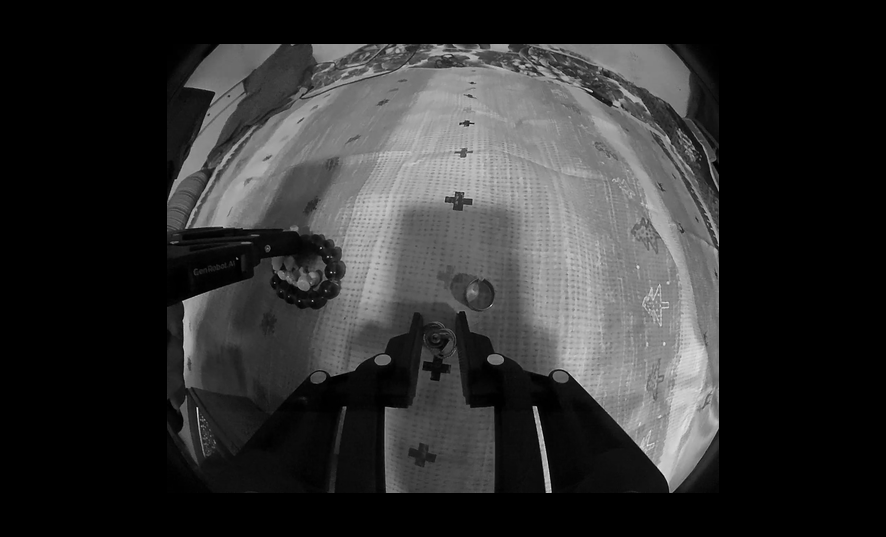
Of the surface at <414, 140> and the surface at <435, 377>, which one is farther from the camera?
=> the surface at <414, 140>
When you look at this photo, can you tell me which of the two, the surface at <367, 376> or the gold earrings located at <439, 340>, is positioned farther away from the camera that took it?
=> the gold earrings located at <439, 340>
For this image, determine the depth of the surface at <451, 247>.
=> 13.8 centimeters
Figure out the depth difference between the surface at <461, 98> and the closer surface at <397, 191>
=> 7.9 centimeters
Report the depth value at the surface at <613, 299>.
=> 11.8 centimeters
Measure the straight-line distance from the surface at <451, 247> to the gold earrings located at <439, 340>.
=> 5.9 centimeters
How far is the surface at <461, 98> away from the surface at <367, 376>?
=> 34.5 centimeters
